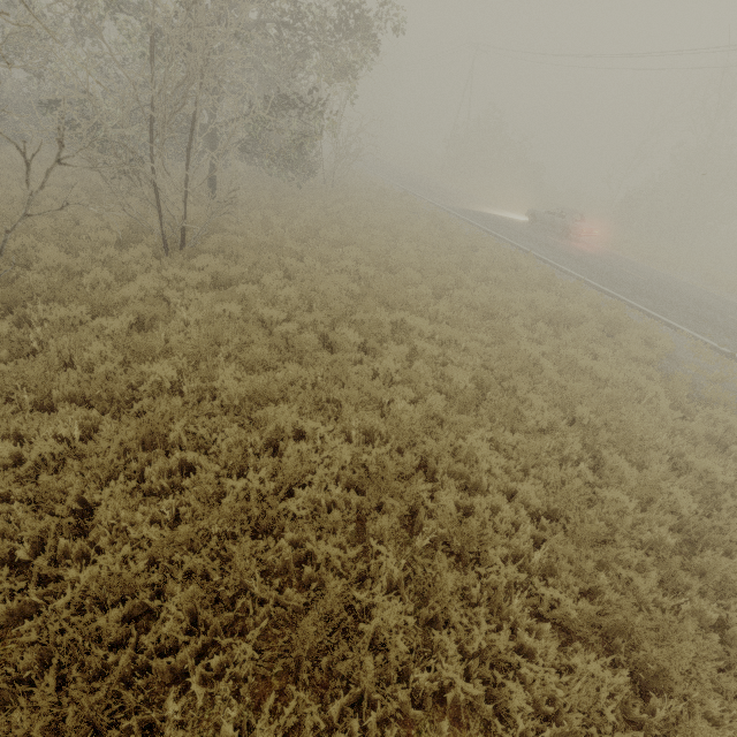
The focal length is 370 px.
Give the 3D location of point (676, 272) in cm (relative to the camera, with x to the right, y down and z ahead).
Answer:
(1737, -542, 2078)

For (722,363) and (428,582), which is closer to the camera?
(428,582)

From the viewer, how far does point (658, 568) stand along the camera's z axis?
16.4 ft

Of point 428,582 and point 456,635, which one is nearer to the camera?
point 456,635

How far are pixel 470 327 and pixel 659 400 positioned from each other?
4.54m

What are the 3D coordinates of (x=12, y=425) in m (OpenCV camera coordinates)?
(-4.64, 0.74, 4.80)

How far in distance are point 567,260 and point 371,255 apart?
10.8m

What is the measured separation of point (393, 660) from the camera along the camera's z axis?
11.1ft

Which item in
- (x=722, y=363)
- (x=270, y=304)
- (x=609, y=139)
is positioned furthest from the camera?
(x=609, y=139)

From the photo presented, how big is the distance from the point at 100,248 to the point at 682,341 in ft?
58.1

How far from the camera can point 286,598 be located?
12.8 ft

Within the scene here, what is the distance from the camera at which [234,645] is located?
10.9ft

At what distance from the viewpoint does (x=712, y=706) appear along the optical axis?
141 inches

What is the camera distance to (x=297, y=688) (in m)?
3.44

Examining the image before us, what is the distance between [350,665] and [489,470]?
3349mm

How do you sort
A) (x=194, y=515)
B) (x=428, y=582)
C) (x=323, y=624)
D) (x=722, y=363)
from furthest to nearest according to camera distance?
(x=722, y=363) > (x=194, y=515) > (x=428, y=582) > (x=323, y=624)

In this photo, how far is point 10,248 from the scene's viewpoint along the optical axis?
8.64 metres

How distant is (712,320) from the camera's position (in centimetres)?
1348

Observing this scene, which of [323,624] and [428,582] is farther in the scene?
[428,582]

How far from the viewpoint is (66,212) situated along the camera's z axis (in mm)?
11906

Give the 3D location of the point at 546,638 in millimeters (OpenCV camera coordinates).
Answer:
(1856, 2817, 3844)

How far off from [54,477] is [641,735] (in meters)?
6.56
